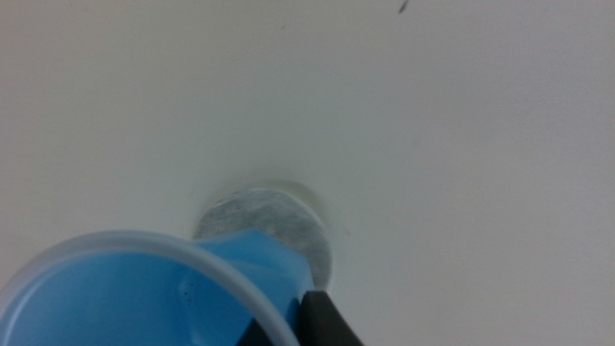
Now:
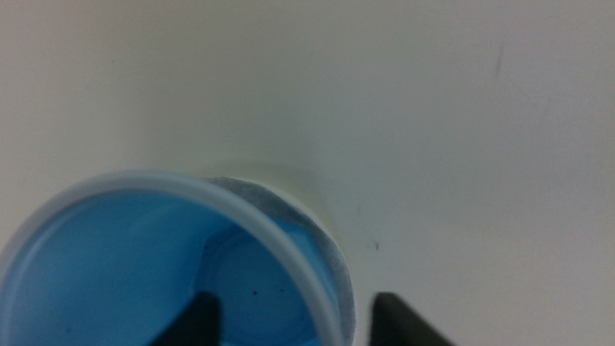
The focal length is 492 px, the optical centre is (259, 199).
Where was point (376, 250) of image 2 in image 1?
[349, 238]
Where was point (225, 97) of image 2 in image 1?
[275, 149]
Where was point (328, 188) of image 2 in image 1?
[326, 202]
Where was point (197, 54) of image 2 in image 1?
[262, 124]
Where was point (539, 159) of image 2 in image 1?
[436, 196]
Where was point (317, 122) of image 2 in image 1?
[324, 167]
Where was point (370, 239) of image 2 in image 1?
[346, 232]
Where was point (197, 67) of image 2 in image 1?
[261, 131]
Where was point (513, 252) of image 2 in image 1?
[420, 244]
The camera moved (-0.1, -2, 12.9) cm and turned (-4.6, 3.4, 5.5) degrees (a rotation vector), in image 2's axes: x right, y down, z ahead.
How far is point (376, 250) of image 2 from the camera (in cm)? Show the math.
Match in image 1: (349, 238)
Lens distortion: small
Corrected for the turn = (349, 238) rotated by (4.6, -3.4, -5.5) degrees = (320, 191)
Disparity in y = 191 - 250 = -59 px
Pixels from centre = 191 - 199 = -8 px
Depth = (focal length × move down - pixels from centre × move ahead) / disparity = (492 × (-2) - (-8) × 12.9) / (-59) = (-984 - (-103.2)) / (-59) = -880.8 / (-59) = 14.9 cm
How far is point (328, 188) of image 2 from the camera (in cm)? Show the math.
Match in image 1: (326, 202)
Lens distortion: small
Corrected for the turn = (326, 202) rotated by (4.6, -3.4, -5.5) degrees = (295, 158)
Disparity in x = 295 - 328 = -33 px
Pixels from centre = 295 - 259 = 36 px
Depth = (focal length × move right - pixels from centre × move ahead) / disparity = (492 × (-0.1) - 36 × 12.9) / (-33) = (-49.2 - 464.4) / (-33) = -513.6 / (-33) = 15.6 cm
